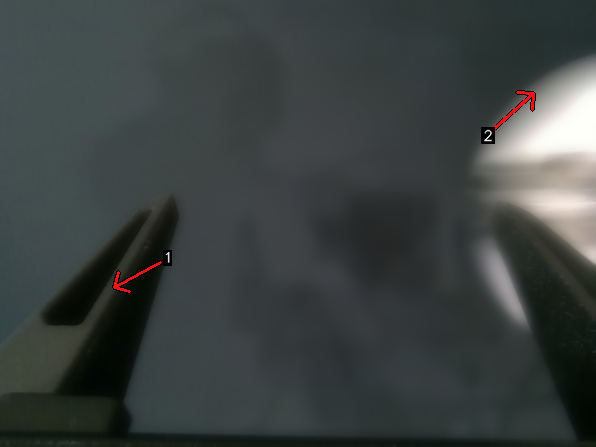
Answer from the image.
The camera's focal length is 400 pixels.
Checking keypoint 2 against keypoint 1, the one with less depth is keypoint 1.
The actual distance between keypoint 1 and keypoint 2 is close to 202 mm.
